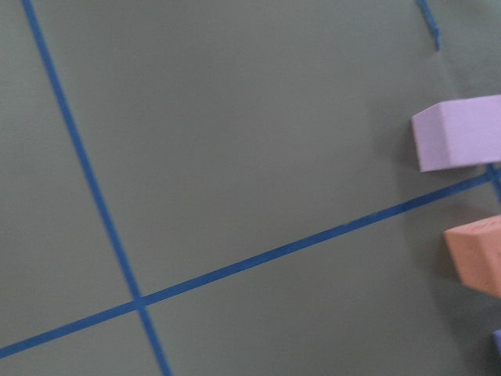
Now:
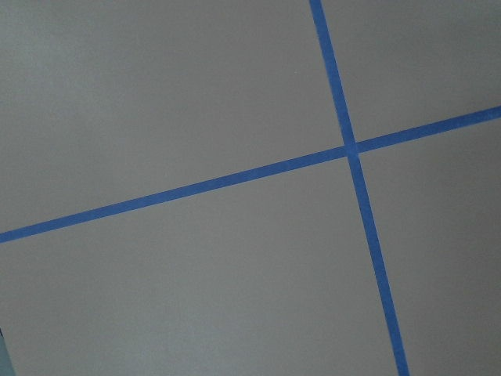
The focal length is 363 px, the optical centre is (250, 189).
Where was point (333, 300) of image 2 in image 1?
out of view
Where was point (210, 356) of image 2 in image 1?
out of view
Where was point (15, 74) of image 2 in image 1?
out of view
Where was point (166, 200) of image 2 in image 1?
out of view
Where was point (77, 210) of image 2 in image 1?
out of view
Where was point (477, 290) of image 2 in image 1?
out of view
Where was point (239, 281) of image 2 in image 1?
out of view
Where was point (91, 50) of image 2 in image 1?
out of view
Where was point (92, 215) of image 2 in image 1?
out of view
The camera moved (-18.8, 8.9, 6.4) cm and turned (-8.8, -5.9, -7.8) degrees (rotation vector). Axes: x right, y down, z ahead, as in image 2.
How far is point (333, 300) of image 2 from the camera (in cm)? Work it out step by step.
Same point in image 1: out of view, so can't triangulate
Depth by eye ~ 36.0 cm
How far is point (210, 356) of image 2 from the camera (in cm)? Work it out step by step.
Same point in image 1: out of view, so can't triangulate
Depth by eye ~ 38.1 cm
